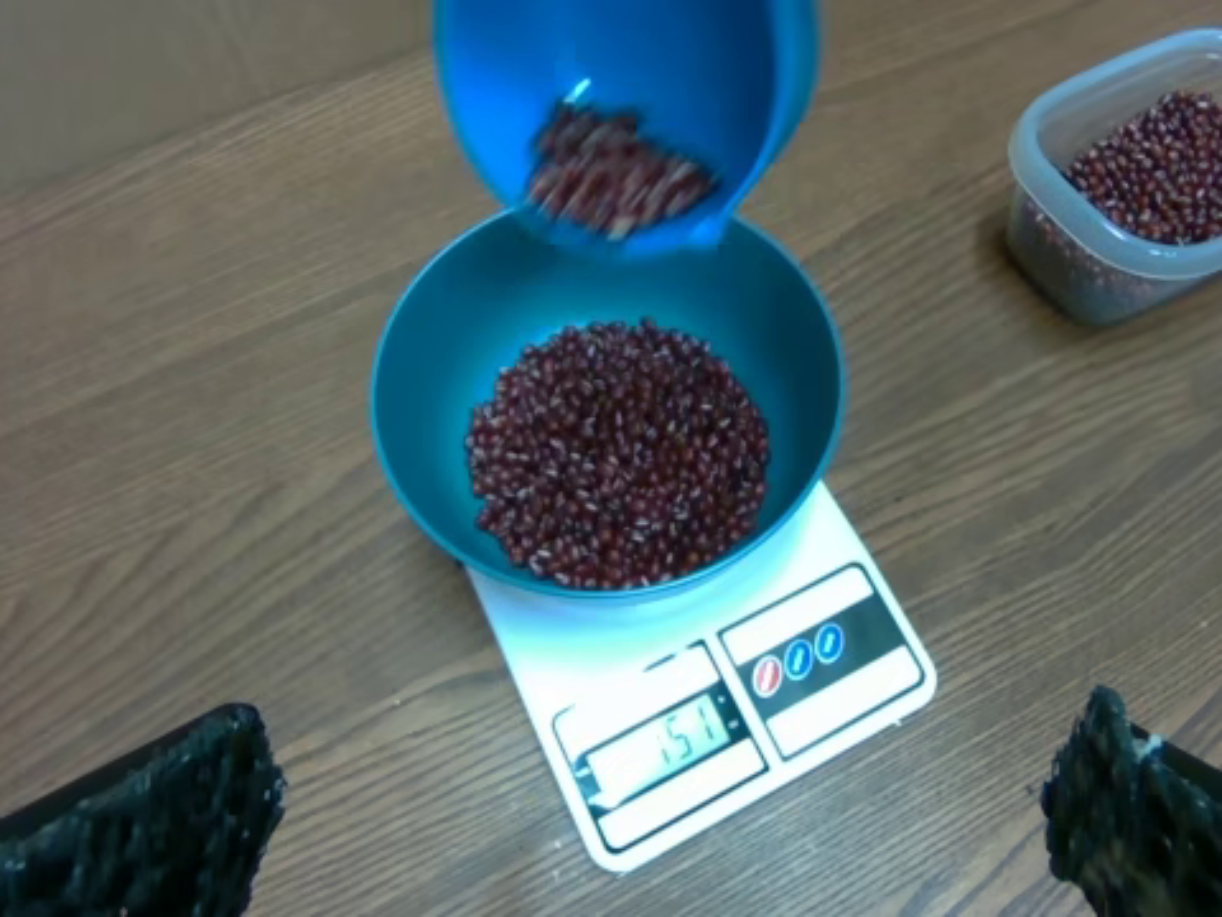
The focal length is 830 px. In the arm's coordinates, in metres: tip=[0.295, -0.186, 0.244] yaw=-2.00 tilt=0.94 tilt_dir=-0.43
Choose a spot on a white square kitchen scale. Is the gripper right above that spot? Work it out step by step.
White square kitchen scale: at (696, 691)
Spot straight below the gripper: (669, 852)
Gap right in the picture ≈ 0.009 m
Gap up in the picture ≈ 0.057 m
Picture right, in the arm's axes = (cos(yaw), sin(yaw)) = (cos(-2.00), sin(-2.00)) = (-0.416, -0.909)
Picture up, in the arm's axes = (-sin(yaw), cos(yaw)) = (0.909, -0.416)
Move = gap right × picture right + gap up × picture up = 0.009 × (-0.416, -0.909) + 0.057 × (0.909, -0.416) = (0.048, -0.032) m
New position = tip + move = (0.295, -0.186) + (0.048, -0.032) = (0.343, -0.218) m
Length of the move = √(0.048² + (-0.032)²) = 0.058 m
Lined up (within 0.02 m)? 0.058 ≥ 0.02, so no
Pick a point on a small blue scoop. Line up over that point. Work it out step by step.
Small blue scoop: at (703, 64)
Spot straight below the gripper: (669, 852)
Gap right in the picture ≈ 0.005 m
Gap up in the picture ≈ 0.159 m
Picture right, in the arm's axes = (cos(yaw), sin(yaw)) = (cos(-2.00), sin(-2.00)) = (-0.416, -0.909)
Picture up, in the arm's axes = (-sin(yaw), cos(yaw)) = (0.909, -0.416)
Move = gap right × picture right + gap up × picture up = 0.005 × (-0.416, -0.909) + 0.159 × (0.909, -0.416) = (0.142, -0.071) m
New position = tip + move = (0.295, -0.186) + (0.142, -0.071) = (0.437, -0.257) m
Length of the move = √(0.142² + (-0.071)²) = 0.159 m
Lined up before moving (within 0.02 m)? 0.159 ≥ 0.02, so no
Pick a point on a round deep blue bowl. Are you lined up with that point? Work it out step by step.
Round deep blue bowl: at (505, 289)
Spot straight below the gripper: (669, 852)
Gap right in the picture ≈ -0.072 m
Gap up in the picture ≈ 0.209 m
Picture right, in the arm's axes = (cos(yaw), sin(yaw)) = (cos(-2.00), sin(-2.00)) = (-0.416, -0.909)
Picture up, in the arm's axes = (-sin(yaw), cos(yaw)) = (0.909, -0.416)
Move = gap right × picture right + gap up × picture up = -0.072 × (-0.416, -0.909) + 0.209 × (0.909, -0.416) = (0.220, -0.021) m
New position = tip + move = (0.295, -0.186) + (0.220, -0.021) = (0.515, -0.207) m
Length of the move = √(0.220² + (-0.021)²) = 0.221 m
Lined up (within 0.02 m)? 0.221 ≥ 0.02, so no
